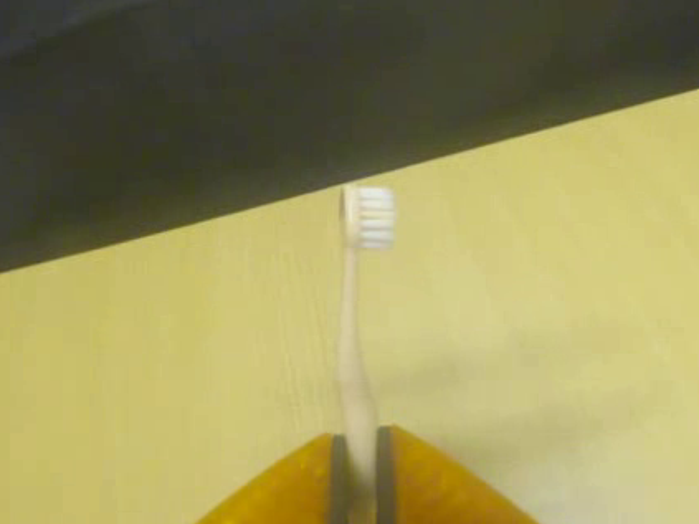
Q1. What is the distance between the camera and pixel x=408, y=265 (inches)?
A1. about 13.7 inches

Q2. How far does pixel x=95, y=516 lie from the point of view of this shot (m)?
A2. about 0.258 metres

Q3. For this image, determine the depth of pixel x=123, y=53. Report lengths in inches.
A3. about 15.6 inches

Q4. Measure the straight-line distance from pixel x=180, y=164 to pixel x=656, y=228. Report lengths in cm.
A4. about 40.6 centimetres

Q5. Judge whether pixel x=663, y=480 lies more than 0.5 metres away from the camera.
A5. no

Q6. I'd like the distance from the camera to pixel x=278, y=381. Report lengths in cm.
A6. about 30.8 centimetres

